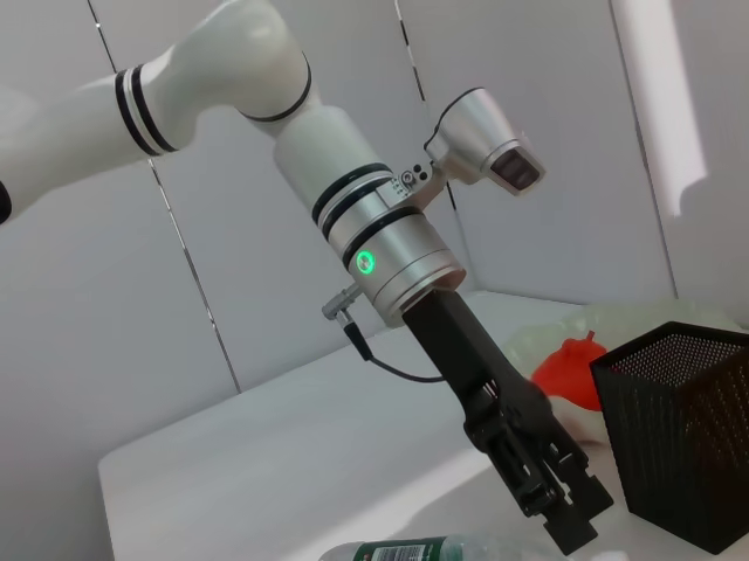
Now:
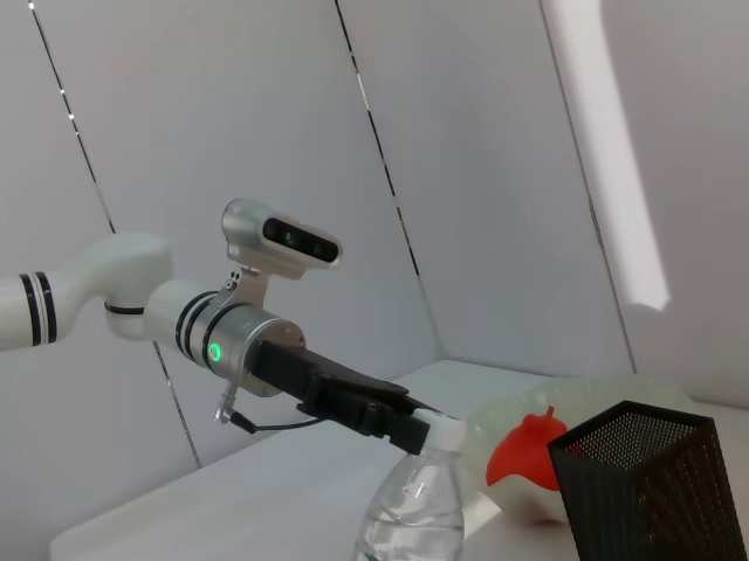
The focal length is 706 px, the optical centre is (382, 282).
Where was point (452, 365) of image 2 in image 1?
[487, 294]
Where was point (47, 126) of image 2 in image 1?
[79, 53]
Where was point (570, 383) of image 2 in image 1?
[610, 309]
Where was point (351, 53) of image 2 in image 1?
out of view
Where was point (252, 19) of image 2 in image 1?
out of view
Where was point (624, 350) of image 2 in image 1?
[666, 275]
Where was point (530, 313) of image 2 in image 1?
[569, 241]
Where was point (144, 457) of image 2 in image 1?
[186, 382]
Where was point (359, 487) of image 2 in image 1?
[397, 411]
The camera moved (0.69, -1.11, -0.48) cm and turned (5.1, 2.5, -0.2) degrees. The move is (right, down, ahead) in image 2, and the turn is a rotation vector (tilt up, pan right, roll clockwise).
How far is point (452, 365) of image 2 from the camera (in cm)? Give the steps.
Match in image 1: (487, 294)
Lens distortion: small
Without the rotation = (487, 294) rotated by (-5.1, -2.5, 0.2) degrees = (456, 357)
Disparity in y = 357 − 365 = -8 px, too small to triangulate
Depth by eye ≈ 108.6 cm
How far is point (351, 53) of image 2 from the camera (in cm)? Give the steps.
Match in image 1: out of view, so can't triangulate
Depth by eye ≈ 107.1 cm
